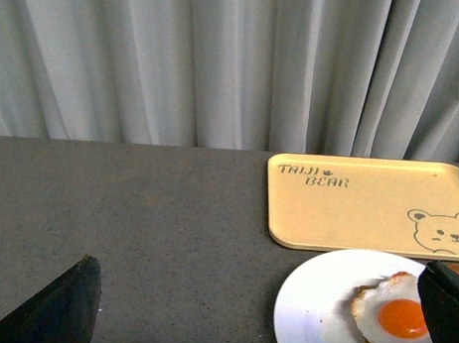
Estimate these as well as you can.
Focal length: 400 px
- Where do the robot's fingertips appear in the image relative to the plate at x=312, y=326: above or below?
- Above.
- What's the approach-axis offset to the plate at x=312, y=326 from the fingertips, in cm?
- 17.6 cm.
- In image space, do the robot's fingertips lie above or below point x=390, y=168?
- Below.
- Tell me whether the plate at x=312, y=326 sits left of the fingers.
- No.
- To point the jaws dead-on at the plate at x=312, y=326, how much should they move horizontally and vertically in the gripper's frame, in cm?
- 7.6 cm to the right, then 22.6 cm down.
